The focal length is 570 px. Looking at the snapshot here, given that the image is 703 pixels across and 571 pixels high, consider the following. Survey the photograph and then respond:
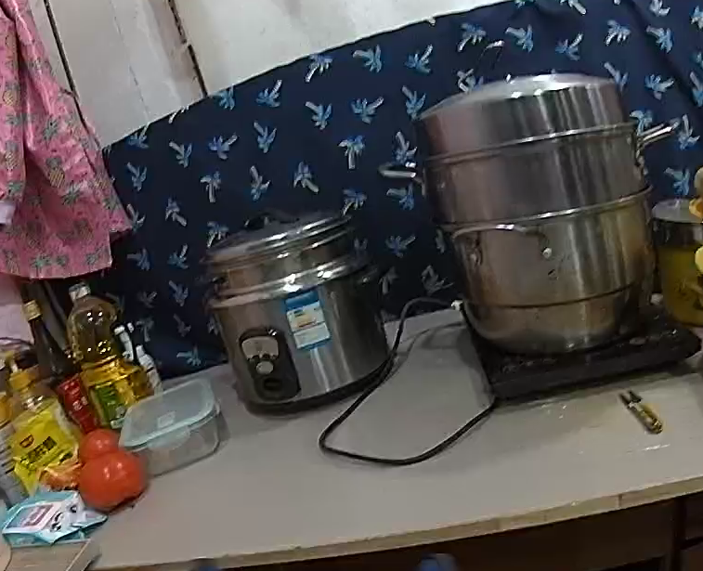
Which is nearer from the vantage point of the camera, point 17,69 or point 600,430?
point 600,430

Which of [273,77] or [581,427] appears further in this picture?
[273,77]

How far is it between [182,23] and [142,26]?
0.300ft

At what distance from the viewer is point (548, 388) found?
0.657 meters

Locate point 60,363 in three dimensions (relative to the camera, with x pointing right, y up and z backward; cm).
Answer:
(-51.1, -11.6, -92.0)

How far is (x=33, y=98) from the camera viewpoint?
36.40 inches

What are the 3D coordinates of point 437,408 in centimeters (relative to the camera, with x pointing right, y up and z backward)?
(11.1, -15.5, -71.8)

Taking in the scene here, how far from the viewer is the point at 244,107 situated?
3.307 ft

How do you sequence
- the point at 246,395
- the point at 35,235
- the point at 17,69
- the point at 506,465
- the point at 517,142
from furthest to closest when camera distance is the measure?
the point at 35,235
the point at 17,69
the point at 246,395
the point at 517,142
the point at 506,465

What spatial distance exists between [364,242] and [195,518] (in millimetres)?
607

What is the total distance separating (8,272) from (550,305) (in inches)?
35.30

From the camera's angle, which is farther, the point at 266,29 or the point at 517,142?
the point at 266,29

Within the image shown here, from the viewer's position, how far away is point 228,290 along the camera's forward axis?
0.811 m

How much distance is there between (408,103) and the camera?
972 mm

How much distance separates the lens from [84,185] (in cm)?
97.8

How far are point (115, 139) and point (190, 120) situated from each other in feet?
0.799

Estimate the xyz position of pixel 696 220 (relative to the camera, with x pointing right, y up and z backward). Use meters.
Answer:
(0.499, 0.125, -0.734)

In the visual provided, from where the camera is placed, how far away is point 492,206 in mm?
647

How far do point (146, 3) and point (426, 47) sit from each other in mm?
605

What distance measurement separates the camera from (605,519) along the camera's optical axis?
577 mm

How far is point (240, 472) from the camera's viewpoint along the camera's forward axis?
69.1 cm

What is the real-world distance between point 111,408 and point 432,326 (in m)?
0.585

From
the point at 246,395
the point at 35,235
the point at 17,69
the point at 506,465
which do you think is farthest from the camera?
the point at 35,235
